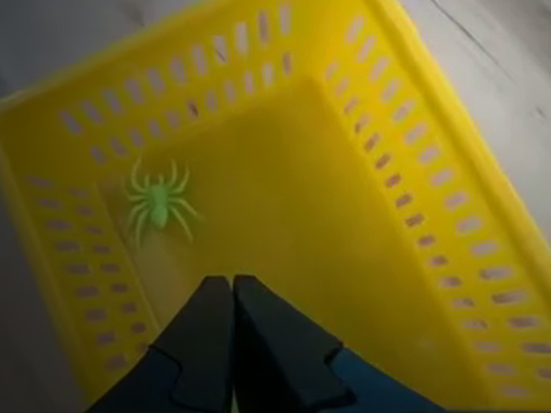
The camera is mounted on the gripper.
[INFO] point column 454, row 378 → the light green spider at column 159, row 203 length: 11.0 cm
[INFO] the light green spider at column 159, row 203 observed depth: 18.6 cm
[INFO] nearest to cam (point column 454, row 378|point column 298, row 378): Point column 298, row 378
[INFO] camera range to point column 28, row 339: 18.3 cm
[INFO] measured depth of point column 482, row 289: 16.3 cm
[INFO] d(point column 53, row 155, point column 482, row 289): 12.8 cm
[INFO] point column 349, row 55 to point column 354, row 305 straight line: 8.0 cm
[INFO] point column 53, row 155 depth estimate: 15.6 cm
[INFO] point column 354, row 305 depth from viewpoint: 18.8 cm
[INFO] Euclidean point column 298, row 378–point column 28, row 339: 14.8 cm
